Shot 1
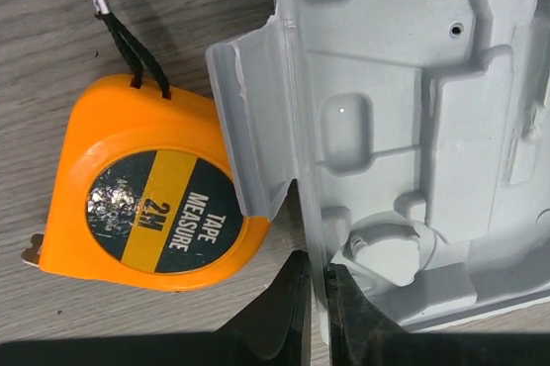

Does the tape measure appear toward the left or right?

left

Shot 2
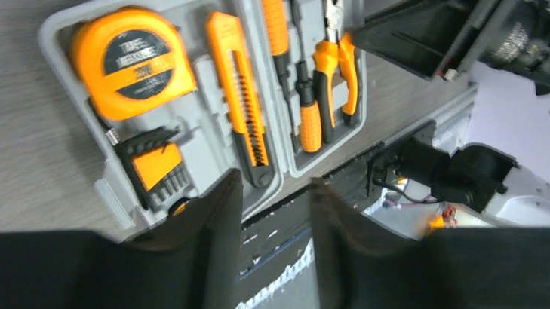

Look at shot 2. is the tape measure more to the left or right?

left

